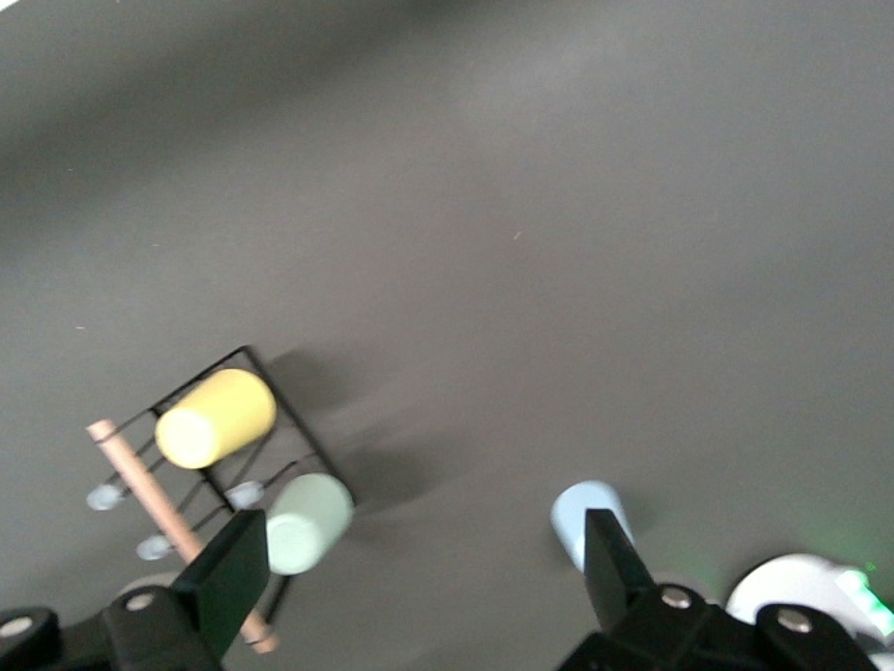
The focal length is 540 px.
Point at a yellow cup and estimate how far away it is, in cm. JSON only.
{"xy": [228, 411], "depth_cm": 48.0}
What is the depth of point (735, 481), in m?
0.65
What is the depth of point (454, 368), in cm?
61.2
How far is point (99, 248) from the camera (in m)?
0.58
